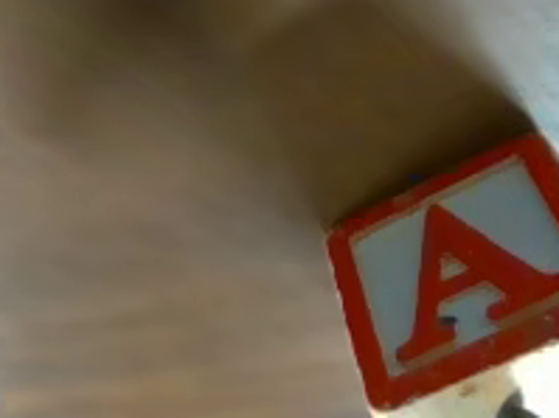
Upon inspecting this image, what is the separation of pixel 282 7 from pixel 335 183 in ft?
0.085

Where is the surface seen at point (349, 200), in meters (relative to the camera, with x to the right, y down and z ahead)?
(0.009, -0.001, 0.119)

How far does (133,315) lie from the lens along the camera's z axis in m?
0.127

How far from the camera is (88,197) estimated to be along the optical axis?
11.3 centimetres

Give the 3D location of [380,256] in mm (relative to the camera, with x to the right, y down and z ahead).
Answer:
(12, 6, 114)

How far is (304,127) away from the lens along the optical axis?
0.363 ft

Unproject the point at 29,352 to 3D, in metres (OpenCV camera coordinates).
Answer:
(-0.036, 0.020, 0.129)

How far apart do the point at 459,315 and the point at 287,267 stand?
0.089 feet

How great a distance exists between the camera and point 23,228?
11.5 centimetres

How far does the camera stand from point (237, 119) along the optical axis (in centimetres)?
10.9

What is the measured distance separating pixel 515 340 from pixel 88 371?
6.2 cm

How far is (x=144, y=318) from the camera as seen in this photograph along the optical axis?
0.418 ft

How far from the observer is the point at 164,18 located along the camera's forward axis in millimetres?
99

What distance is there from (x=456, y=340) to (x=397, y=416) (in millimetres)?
11

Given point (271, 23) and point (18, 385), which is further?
point (18, 385)

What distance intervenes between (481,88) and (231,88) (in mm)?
30

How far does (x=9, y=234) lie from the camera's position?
0.115 m

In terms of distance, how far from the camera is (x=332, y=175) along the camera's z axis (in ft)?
0.380
